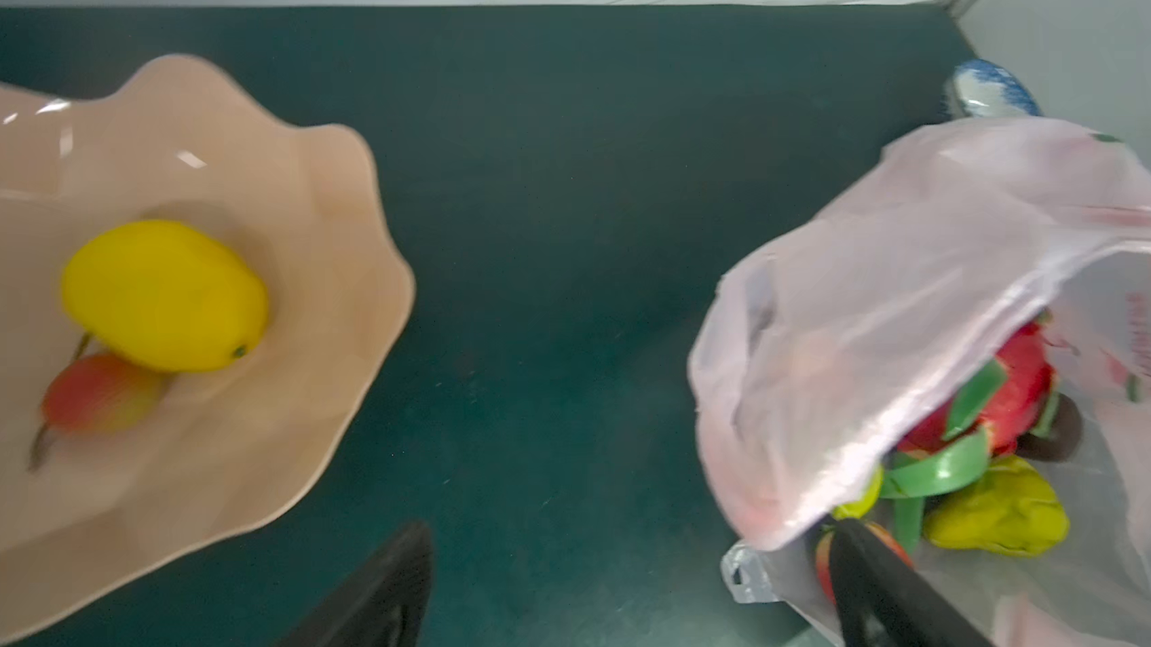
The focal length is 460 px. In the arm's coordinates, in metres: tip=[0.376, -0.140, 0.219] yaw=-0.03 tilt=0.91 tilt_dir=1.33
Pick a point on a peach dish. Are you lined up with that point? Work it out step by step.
Peach dish: pixel (376, 237)
Spot straight below the gripper: (536, 528)
Error right in the image ~ -0.106 m
Error up in the image ~ 0.143 m
Image right, in the arm's axes = (cos(yaw), sin(yaw)) = (cos(-0.03), sin(-0.03)) = (1.000, -0.030)
Image up, in the arm's axes = (-sin(yaw), cos(yaw)) = (0.030, 1.000)
Move = error right * image right + error up * image up = -0.106 * (1.000, -0.030) + 0.143 * (0.030, 1.000) = (-0.102, 0.146) m
Target = tip + move = (0.376, -0.140) + (-0.102, 0.146) = (0.274, 0.006) m
Distance to move = sqrt((-0.102)**2 + 0.146**2) = 0.178 m
Lined up (within 0.02 m)? 0.178 >= 0.02, so no
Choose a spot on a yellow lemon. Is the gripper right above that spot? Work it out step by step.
Yellow lemon: pixel (164, 293)
Spot straight below the gripper: (536, 528)
Error right in the image ~ -0.188 m
Error up in the image ~ 0.097 m
Image right, in the arm's axes = (cos(yaw), sin(yaw)) = (cos(-0.03), sin(-0.03)) = (1.000, -0.030)
Image up, in the arm's axes = (-sin(yaw), cos(yaw)) = (0.030, 1.000)
Move = error right * image right + error up * image up = -0.188 * (1.000, -0.030) + 0.097 * (0.030, 1.000) = (-0.185, 0.103) m
Target = tip + move = (0.376, -0.140) + (-0.185, 0.103) = (0.191, -0.037) m
Distance to move = sqrt((-0.185)**2 + 0.103**2) = 0.212 m
Lined up (within 0.02 m)? 0.212 >= 0.02, so no
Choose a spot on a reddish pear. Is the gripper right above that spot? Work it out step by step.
Reddish pear: pixel (102, 395)
Spot straight below the gripper: (536, 528)
Error right in the image ~ -0.212 m
Error up in the image ~ 0.057 m
Image right, in the arm's axes = (cos(yaw), sin(yaw)) = (cos(-0.03), sin(-0.03)) = (1.000, -0.030)
Image up, in the arm's axes = (-sin(yaw), cos(yaw)) = (0.030, 1.000)
Move = error right * image right + error up * image up = -0.212 * (1.000, -0.030) + 0.057 * (0.030, 1.000) = (-0.210, 0.063) m
Target = tip + move = (0.376, -0.140) + (-0.210, 0.063) = (0.166, -0.077) m
Distance to move = sqrt((-0.210)**2 + 0.063**2) = 0.219 m
Lined up (within 0.02 m)? 0.219 >= 0.02, so no
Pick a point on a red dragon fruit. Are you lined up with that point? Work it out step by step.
Red dragon fruit: pixel (1017, 378)
Spot straight below the gripper: (536, 528)
Error right in the image ~ 0.307 m
Error up in the image ~ 0.084 m
Image right, in the arm's axes = (cos(yaw), sin(yaw)) = (cos(-0.03), sin(-0.03)) = (1.000, -0.030)
Image up, in the arm's axes = (-sin(yaw), cos(yaw)) = (0.030, 1.000)
Move = error right * image right + error up * image up = 0.307 * (1.000, -0.030) + 0.084 * (0.030, 1.000) = (0.310, 0.075) m
Target = tip + move = (0.376, -0.140) + (0.310, 0.075) = (0.686, -0.065) m
Distance to move = sqrt(0.310**2 + 0.075**2) = 0.319 m
Lined up (within 0.02 m)? 0.319 >= 0.02, so no
